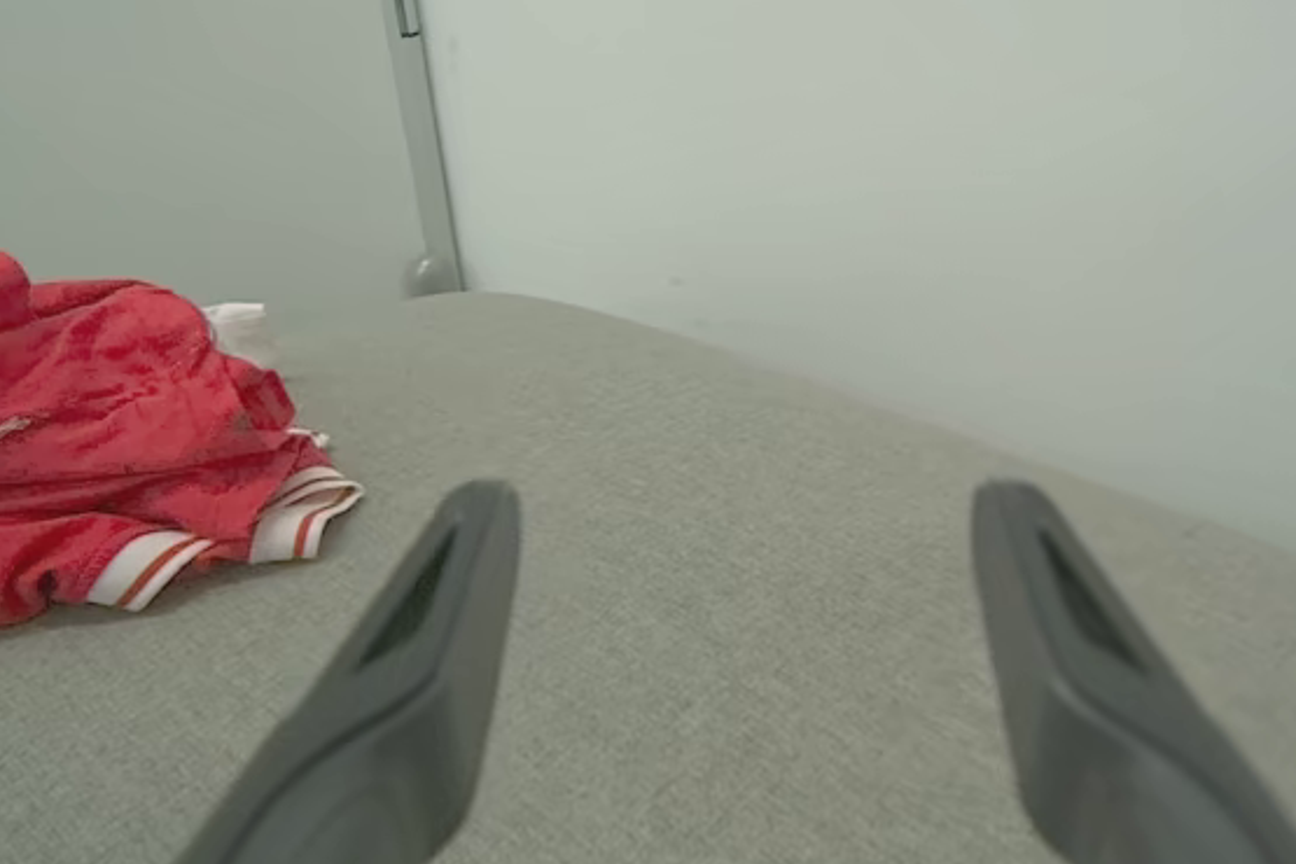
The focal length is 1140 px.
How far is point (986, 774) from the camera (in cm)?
30.9
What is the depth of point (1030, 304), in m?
0.649
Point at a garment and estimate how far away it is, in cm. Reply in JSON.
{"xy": [94, 454], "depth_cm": 37.9}
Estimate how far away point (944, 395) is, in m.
0.714
